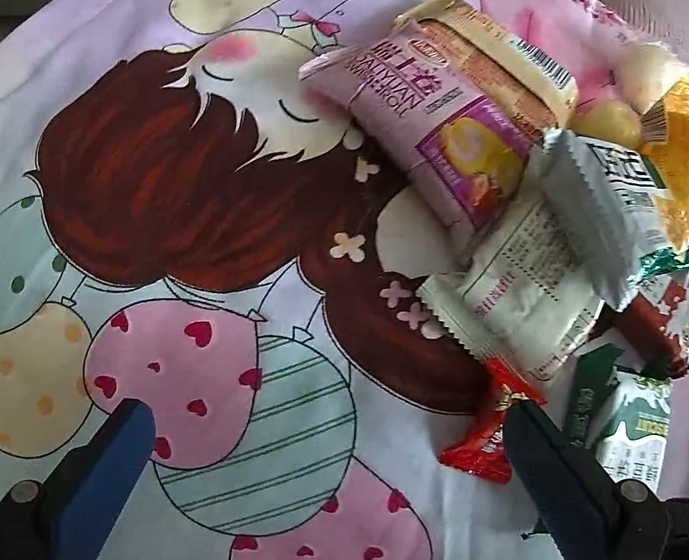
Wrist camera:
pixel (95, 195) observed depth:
14 centimetres.
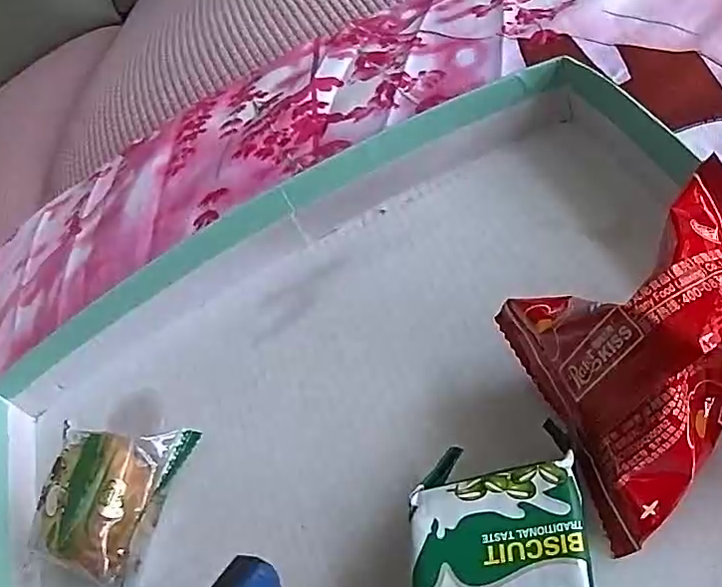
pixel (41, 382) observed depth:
26 centimetres.
